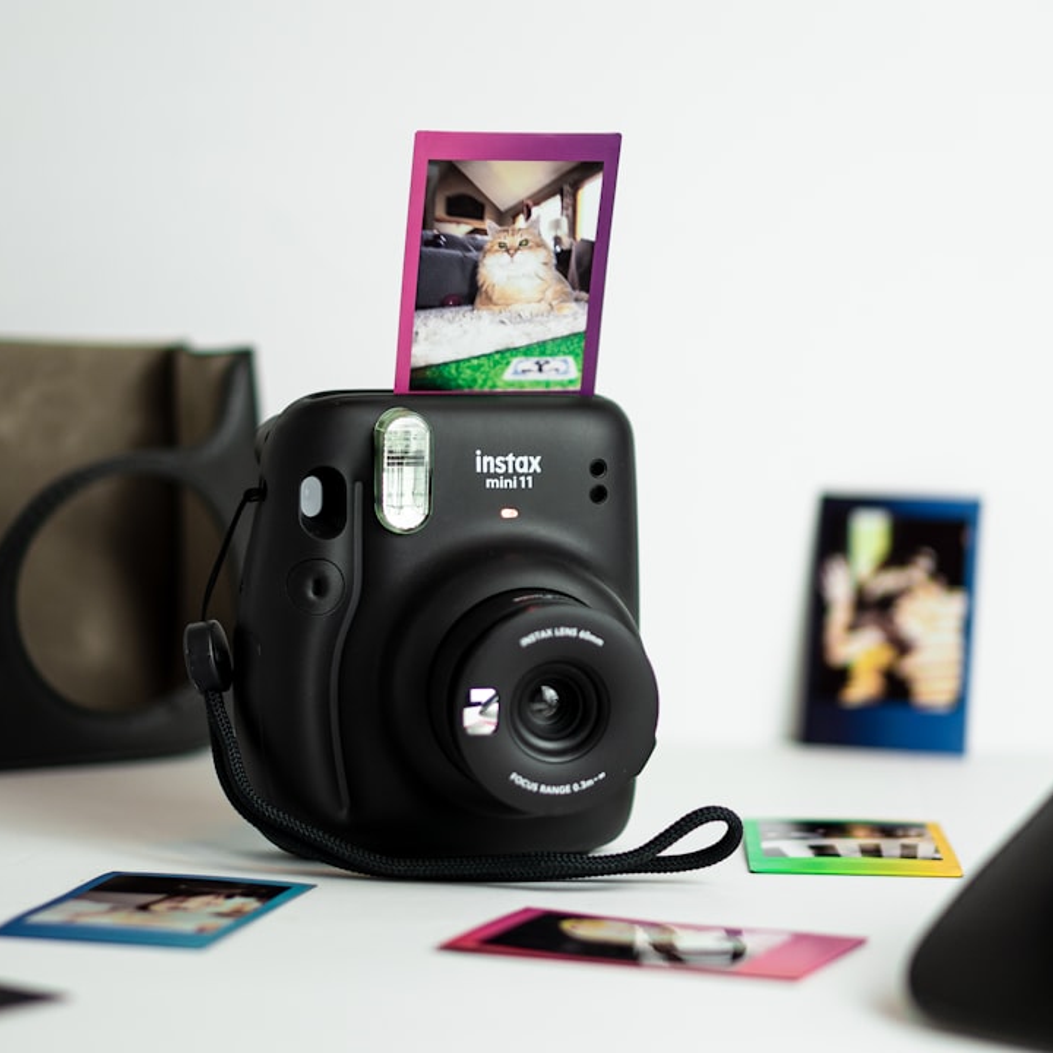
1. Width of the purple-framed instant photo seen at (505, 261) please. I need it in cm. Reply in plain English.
Edge to edge, the purple-framed instant photo seen at (505, 261) spans 5.1 cm.
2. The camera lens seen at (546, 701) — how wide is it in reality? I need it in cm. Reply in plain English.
In reality, the camera lens seen at (546, 701) is 5.8 cm wide.
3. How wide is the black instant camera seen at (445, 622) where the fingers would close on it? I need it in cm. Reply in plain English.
The black instant camera seen at (445, 622) is roughly 10.2 cm across.
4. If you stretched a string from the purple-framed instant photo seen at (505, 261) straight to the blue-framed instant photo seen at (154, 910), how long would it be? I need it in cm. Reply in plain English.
The straight-line distance between the purple-framed instant photo seen at (505, 261) and the blue-framed instant photo seen at (154, 910) is 18.8 cm.
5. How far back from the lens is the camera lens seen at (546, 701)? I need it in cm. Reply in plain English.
Seen from the camera, the camera lens seen at (546, 701) lies at a depth of 68.8 cm.
